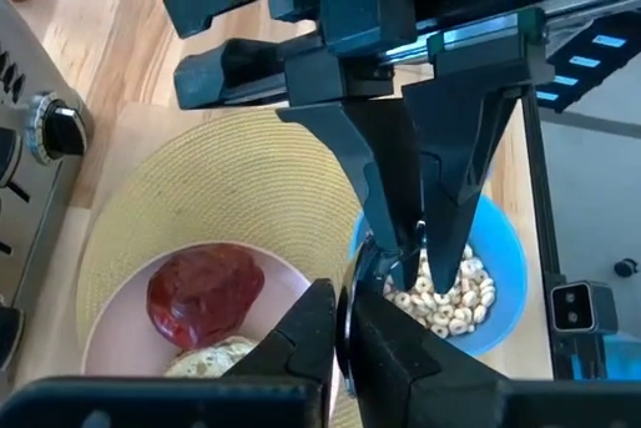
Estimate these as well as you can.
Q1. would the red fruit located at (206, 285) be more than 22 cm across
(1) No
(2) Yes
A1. 1

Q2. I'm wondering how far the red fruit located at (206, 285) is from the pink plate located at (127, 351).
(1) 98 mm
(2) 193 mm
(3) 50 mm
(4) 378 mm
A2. 1

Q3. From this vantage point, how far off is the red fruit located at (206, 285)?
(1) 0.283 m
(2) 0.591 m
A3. 1

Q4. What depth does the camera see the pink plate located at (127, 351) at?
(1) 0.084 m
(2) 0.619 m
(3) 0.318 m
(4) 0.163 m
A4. 3

